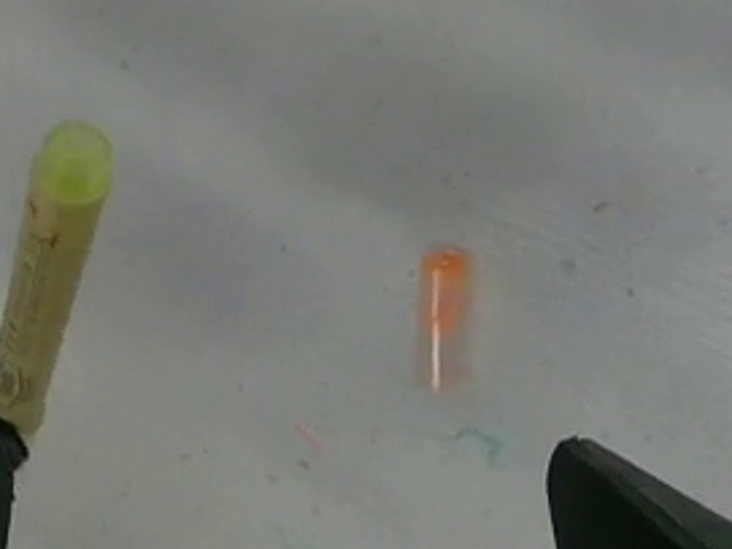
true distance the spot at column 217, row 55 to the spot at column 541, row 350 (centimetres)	13
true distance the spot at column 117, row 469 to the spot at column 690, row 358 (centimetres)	22
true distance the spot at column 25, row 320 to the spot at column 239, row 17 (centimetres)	17
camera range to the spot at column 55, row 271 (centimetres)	16
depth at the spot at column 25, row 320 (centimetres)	17
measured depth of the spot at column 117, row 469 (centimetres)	39
